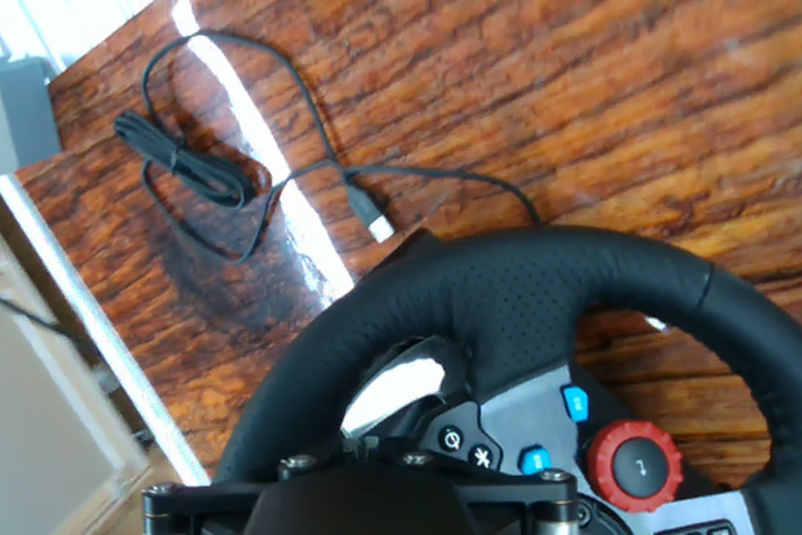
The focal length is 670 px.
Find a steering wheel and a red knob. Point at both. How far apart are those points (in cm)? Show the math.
Steering wheel: at (498, 290), depth: about 25.6 cm
Red knob: at (633, 458), depth: about 25.6 cm
Difference in the image plane: about 8.2 cm
Depth difference = 25.6 - 25.6 = 0.0 cm
Straight-line distance = sqrt(difference in the image plane^2 + depth difference^2) = sqrt(8.2^2 + 0.0^2) = 8.2 cm
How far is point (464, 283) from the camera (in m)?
0.26
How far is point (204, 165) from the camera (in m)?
0.44
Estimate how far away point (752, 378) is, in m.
0.27
